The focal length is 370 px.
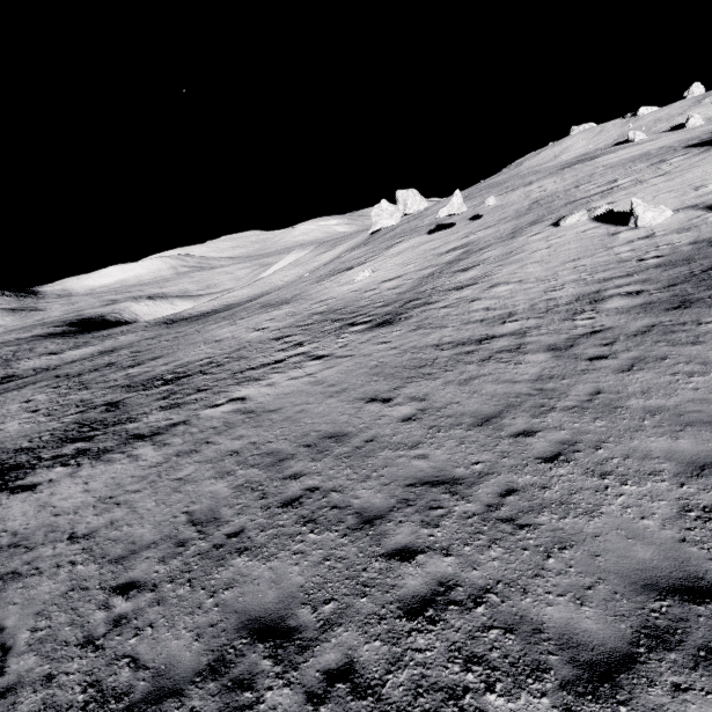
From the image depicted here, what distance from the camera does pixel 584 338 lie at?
39.6 feet

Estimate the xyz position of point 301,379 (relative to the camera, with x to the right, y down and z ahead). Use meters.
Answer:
(-2.52, 1.07, 17.02)

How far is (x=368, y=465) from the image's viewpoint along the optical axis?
9.23 metres

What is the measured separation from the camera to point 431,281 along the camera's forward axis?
2584cm

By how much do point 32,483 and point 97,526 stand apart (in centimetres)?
660

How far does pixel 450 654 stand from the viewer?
475 centimetres

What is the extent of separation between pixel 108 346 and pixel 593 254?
64.8 meters

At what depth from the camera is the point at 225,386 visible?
1943cm

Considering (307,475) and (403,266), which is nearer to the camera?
(307,475)

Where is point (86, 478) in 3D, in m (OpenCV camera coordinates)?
(-9.73, 4.42, 13.17)

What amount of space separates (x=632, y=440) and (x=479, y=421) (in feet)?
10.4

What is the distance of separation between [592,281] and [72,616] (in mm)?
19994

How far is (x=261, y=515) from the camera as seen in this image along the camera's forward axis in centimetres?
856

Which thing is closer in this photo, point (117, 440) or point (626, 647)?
point (626, 647)

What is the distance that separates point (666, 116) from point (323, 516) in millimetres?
113928

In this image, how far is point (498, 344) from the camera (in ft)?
45.4

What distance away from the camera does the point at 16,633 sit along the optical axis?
7.09 m

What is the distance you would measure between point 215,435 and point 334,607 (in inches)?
367

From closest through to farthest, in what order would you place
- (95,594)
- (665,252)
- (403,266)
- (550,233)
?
(95,594)
(665,252)
(550,233)
(403,266)

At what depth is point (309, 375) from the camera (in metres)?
17.1

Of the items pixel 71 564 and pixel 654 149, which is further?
pixel 654 149

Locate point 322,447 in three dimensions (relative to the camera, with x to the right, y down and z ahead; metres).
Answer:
(-0.99, 2.67, 10.76)

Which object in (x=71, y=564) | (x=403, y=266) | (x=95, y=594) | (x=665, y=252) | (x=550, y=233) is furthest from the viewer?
(x=403, y=266)
